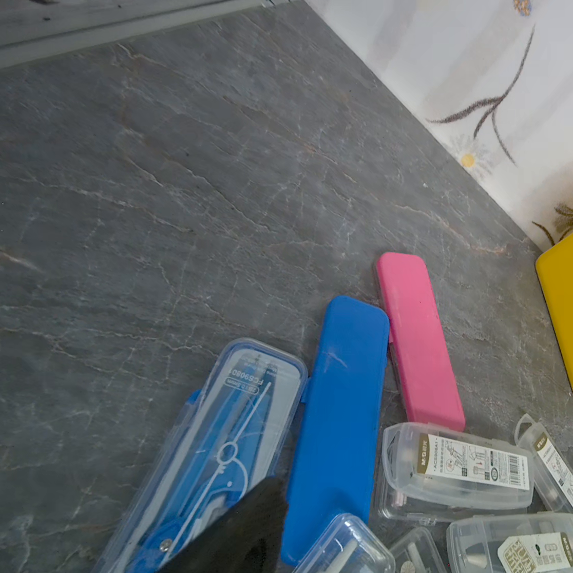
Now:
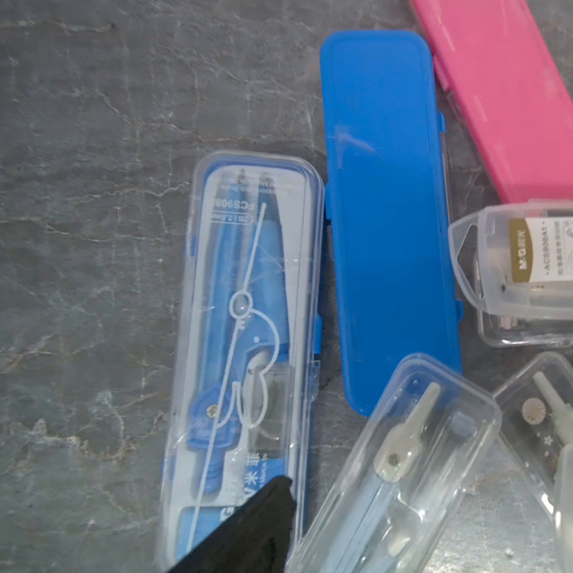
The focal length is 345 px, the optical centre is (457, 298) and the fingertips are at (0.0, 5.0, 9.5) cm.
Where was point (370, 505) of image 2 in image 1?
out of view
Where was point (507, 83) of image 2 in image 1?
[424, 353]
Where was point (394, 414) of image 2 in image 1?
[317, 563]
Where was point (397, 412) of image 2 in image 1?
[320, 561]
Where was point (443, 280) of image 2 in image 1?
[370, 463]
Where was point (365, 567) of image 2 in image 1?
out of view
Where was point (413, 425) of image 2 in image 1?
[332, 572]
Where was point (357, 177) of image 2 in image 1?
[333, 381]
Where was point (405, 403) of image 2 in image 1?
[328, 554]
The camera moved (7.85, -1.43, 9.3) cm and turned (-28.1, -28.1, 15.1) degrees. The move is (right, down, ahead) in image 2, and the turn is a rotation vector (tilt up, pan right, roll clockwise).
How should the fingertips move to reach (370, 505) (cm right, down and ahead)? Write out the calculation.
Same point in image 1: out of view, so can't triangulate
Estimated depth ≈ 13.3 cm
Right of the camera ≈ -3.4 cm
Down from the camera ≈ 7.5 cm
Offset = (right, down, depth) - fingertips = (-3.4, 7.5, 13.3) - (0.0, 5.0, 9.5) = (-3.4, 2.5, 3.8) cm
Between the fingers? no
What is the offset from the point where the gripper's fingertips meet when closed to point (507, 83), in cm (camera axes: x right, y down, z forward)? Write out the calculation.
Same point in image 1: (424, 353)
Lens distortion: small
Without the rotation = (424, 353) rotated by (28.1, 28.1, -15.1) degrees = (598, 157)
Shift in x = 598 - 507 = 91 px
Pixels from centre = 598 - 457 = 141 px
Depth = (focal length × move right - pixels from centre × move ahead) / shift = (345 × 7.85 - 141 × 9.3) / 91 = (2708.25 - 1311.3) / 91 = 1396.95 / 91 = 15.4 cm
Right of the camera ≈ 2.2 cm
Down from the camera ≈ -9.0 cm
Offset = (right, down, depth) - fingertips = (2.2, -9.0, 15.4) - (0.0, 5.0, 9.5) = (2.2, -14.0, 5.9) cm
Between the fingers? no
